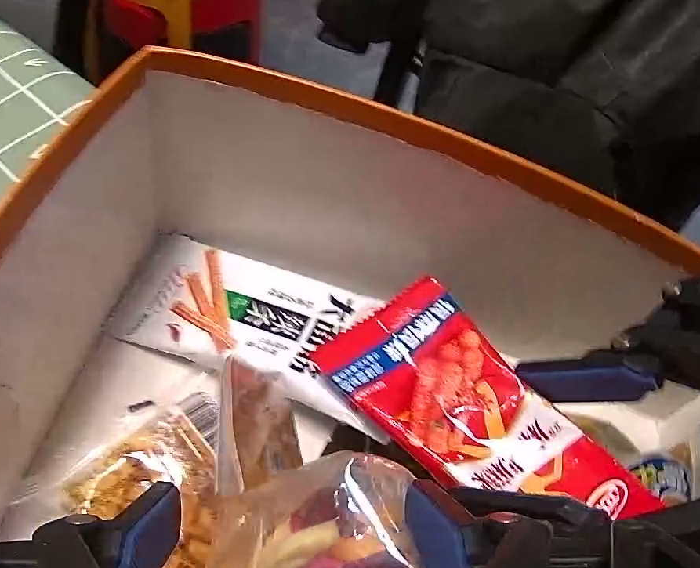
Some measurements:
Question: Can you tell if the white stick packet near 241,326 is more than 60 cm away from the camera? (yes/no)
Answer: No

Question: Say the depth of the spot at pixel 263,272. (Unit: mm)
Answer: Roughly 273 mm from the viewpoint.

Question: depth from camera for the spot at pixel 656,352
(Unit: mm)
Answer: It's roughly 171 mm from the lens.

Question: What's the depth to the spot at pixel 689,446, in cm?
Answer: That's 24.6 cm.

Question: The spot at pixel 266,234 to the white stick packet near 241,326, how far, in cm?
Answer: 4.7 cm

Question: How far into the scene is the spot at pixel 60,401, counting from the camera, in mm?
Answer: Estimated at 221 mm.

